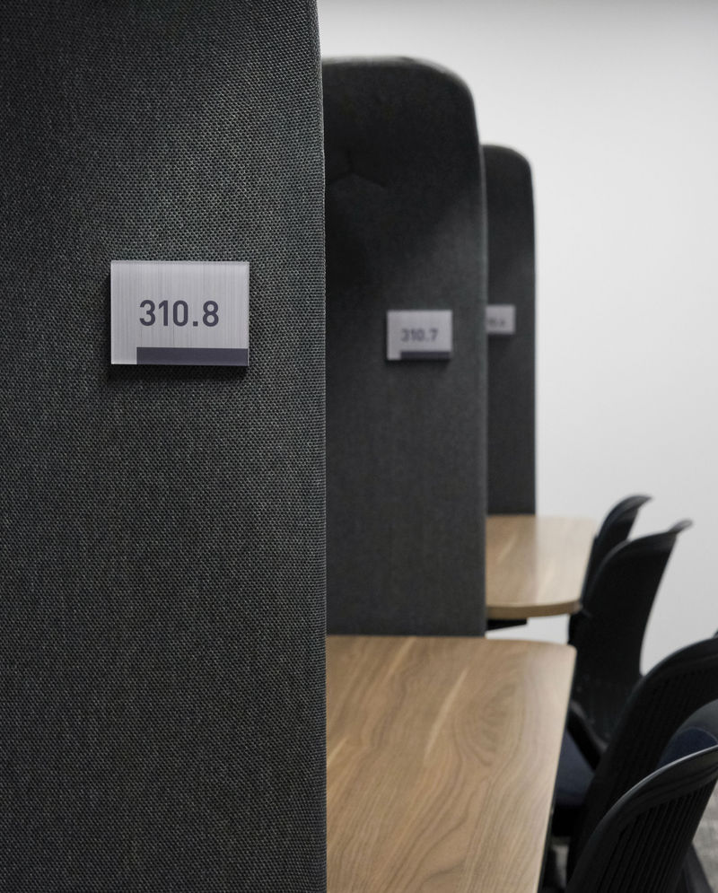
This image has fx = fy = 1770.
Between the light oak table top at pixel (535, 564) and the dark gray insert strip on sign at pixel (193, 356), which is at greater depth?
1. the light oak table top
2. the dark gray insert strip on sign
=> 1
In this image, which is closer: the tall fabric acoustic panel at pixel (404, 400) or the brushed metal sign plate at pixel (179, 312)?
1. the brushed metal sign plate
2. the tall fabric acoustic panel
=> 1
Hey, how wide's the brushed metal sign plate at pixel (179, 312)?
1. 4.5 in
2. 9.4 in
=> 1
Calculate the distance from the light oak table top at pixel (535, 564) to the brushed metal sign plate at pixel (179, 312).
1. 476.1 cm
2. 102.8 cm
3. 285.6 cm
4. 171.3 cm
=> 4
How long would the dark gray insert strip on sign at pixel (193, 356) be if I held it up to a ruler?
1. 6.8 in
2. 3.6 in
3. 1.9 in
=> 2
